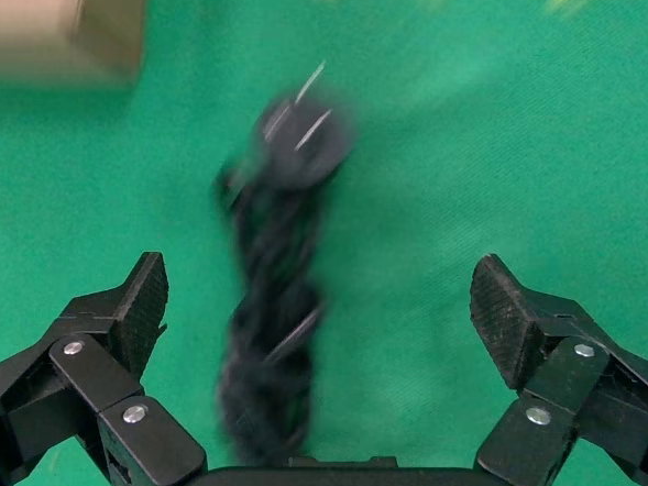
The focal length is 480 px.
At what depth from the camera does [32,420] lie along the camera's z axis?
9.3cm

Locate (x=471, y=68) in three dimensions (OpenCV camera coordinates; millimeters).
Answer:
(53, -64, 178)

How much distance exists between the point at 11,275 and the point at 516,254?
0.732ft

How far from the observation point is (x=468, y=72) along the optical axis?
0.18 m

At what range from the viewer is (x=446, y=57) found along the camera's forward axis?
0.18 meters

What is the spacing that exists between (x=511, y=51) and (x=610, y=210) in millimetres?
66

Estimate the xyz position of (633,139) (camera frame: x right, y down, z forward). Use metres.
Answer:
(0.106, -0.036, 0.171)

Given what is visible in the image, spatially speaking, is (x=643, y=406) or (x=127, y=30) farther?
(x=127, y=30)

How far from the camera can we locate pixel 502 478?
7.4 centimetres

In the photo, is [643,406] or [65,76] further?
[65,76]

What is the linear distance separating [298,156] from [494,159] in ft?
0.23

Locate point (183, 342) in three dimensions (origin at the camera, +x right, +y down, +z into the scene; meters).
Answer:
(-0.062, 0.044, 0.205)

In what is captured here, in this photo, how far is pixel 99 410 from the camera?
8.4cm

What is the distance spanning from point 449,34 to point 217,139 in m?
0.10

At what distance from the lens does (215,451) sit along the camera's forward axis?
206 millimetres

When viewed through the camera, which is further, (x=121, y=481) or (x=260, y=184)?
(x=260, y=184)

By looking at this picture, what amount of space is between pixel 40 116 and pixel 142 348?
0.14 m

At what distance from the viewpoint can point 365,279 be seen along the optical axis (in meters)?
0.19

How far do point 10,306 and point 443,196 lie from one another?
0.20 meters

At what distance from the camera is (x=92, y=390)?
0.291 ft

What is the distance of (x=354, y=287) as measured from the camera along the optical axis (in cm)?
19.1
